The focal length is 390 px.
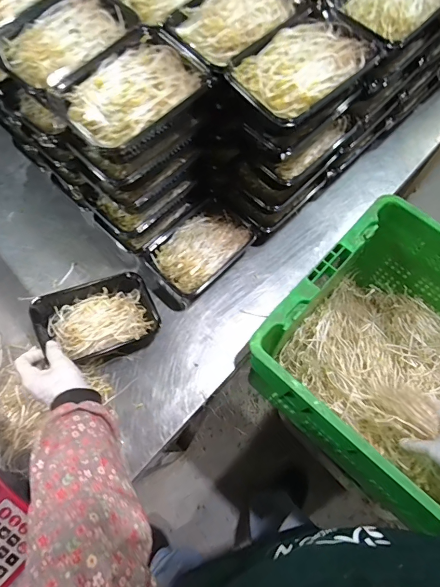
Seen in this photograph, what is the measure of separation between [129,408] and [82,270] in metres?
0.27

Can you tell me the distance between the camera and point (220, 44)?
51.2 cm

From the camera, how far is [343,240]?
0.65 metres

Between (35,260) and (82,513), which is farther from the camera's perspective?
(35,260)

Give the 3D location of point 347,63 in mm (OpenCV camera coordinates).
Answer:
(160, -289, 486)

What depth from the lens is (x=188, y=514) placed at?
127.7 cm

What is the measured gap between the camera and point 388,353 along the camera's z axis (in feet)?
2.54

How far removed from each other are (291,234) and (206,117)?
28.0cm

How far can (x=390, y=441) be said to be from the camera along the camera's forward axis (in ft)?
2.23

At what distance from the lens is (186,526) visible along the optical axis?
1.26 metres

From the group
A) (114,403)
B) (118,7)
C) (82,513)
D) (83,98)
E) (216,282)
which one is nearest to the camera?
(82,513)

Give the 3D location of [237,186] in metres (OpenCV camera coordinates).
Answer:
(0.031, -0.193, 0.693)

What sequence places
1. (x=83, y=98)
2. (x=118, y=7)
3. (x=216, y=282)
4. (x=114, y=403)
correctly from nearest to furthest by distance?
1. (x=83, y=98)
2. (x=118, y=7)
3. (x=114, y=403)
4. (x=216, y=282)

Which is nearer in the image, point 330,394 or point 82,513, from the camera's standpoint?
point 82,513

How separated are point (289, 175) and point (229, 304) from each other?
0.24 meters

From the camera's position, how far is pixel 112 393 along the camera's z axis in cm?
63.4

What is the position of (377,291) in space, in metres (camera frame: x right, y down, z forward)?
(0.360, -0.004, 0.883)

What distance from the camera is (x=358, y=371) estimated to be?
75.1 cm

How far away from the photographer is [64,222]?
75.7 centimetres

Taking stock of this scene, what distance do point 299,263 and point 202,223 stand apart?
20.4cm

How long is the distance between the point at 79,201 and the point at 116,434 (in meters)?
0.40

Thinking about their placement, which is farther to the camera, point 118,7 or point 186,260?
point 186,260

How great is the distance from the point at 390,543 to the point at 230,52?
0.61 metres
